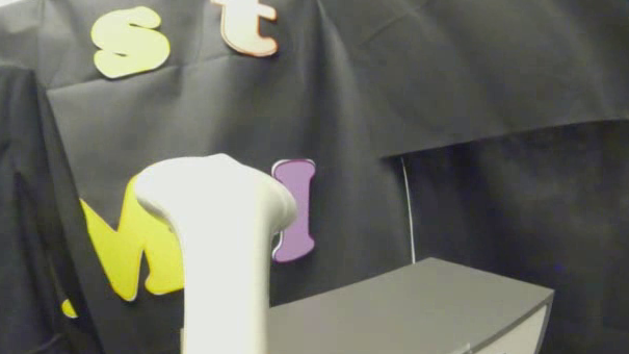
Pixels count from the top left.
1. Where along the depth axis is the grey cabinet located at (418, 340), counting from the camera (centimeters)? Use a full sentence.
In camera coordinates, the grey cabinet located at (418, 340) has a depth of 37.2 cm.
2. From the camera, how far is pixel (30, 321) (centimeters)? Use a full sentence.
The camera sees pixel (30, 321) at a depth of 19.8 cm.
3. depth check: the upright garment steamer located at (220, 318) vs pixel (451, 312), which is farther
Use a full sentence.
In this photo, of the upright garment steamer located at (220, 318) and pixel (451, 312), the more distant one is pixel (451, 312).
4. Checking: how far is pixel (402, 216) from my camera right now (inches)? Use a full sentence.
Pixel (402, 216) sits 38.6 in from the camera.
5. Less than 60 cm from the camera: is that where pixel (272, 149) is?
no
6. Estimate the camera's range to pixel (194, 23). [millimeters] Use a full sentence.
From the lens, pixel (194, 23) is about 812 mm away.
